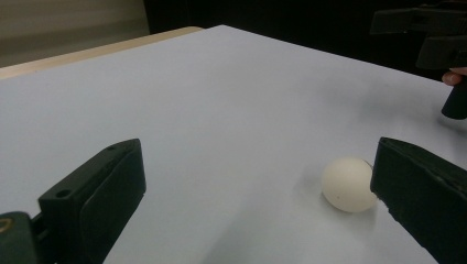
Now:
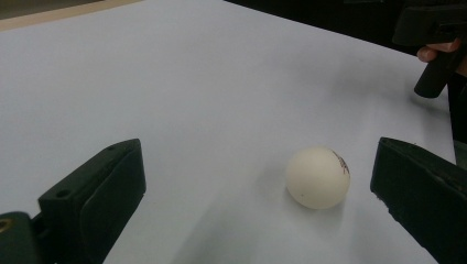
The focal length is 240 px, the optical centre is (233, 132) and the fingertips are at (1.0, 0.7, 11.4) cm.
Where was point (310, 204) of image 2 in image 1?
[345, 207]
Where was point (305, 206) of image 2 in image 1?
[341, 209]
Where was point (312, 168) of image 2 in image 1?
[346, 173]
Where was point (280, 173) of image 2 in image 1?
[315, 180]
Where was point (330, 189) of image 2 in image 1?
[364, 192]
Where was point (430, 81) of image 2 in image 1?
[456, 103]
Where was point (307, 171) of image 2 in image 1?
[342, 175]
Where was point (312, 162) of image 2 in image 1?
[346, 168]
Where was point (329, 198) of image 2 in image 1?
[363, 200]
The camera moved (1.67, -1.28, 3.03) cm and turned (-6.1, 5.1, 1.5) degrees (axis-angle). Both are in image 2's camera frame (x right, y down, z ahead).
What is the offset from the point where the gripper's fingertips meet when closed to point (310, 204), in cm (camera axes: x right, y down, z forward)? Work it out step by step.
In image 1: (345, 207)
Lens distortion: small
With the camera's turn undone = (345, 207) rotated by (6.1, -5.1, -1.5) degrees = (319, 175)
Disparity in y = 175 - 204 = -29 px
Pixels from centre = 175 - 132 = 43 px
Depth = (focal length × move down - pixels from centre × move ahead) / disparity = (240 × (-1.28) - 43 × 3.03) / (-29) = (-307.2 - 130.29) / (-29) = -437.49 / (-29) = 15.1 cm
Right of the camera = (x - centre x) × depth / focal length = (310 - 233) × 15.1 / 240 = 4.8 cm
Down from the camera = (y - centre y) × depth / focal length = (204 - 132) × 15.1 / 240 = 4.5 cm
From the fingertips = (right, down, depth) - fingertips = (4.8, 4.5, 15.1) - (1.0, 0.7, 11.4) = (3.8, 3.8, 3.7) cm
Between the fingers? no
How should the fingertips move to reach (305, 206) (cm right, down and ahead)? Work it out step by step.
In image 1: (341, 209)
Lens distortion: small
With the camera's turn undone = (341, 209) rotated by (6.1, -5.1, -1.5) degrees = (315, 177)
Disparity in y = 177 - 206 = -29 px
Pixels from centre = 177 - 132 = 45 px
Depth = (focal length × move down - pixels from centre × move ahead) / disparity = (240 × (-1.28) - 45 × 3.03) / (-29) = (-307.2 - 136.35) / (-29) = -443.55 / (-29) = 15.3 cm
Right of the camera = (x - centre x) × depth / focal length = (305 - 233) × 15.3 / 240 = 4.6 cm
Down from the camera = (y - centre y) × depth / focal length = (206 - 132) × 15.3 / 240 = 4.7 cm
From the fingertips = (right, down, depth) - fingertips = (4.6, 4.7, 15.3) - (1.0, 0.7, 11.4) = (3.6, 4.0, 3.9) cm
Between the fingers? no
